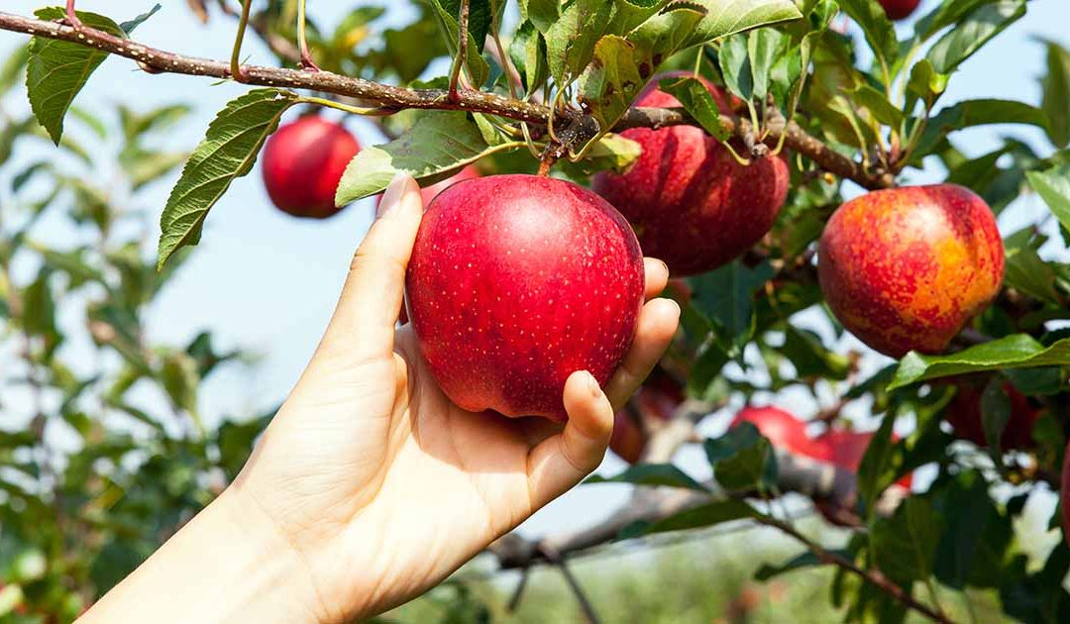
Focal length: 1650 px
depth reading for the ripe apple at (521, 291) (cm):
52
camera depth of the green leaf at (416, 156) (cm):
56
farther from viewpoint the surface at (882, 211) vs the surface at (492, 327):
surface at (882, 211)
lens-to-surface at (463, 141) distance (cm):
56
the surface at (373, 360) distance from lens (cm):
57
